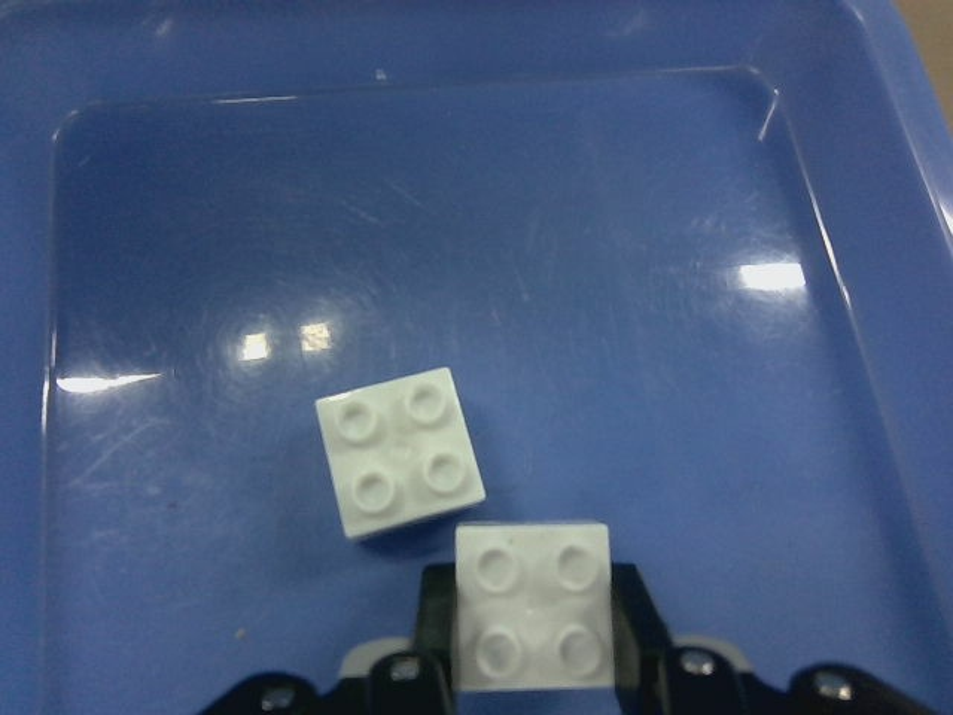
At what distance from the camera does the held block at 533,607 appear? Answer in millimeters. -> 141 millimeters
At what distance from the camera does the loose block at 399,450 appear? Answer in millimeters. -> 157 millimeters
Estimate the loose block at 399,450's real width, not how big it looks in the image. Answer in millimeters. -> 32 millimeters
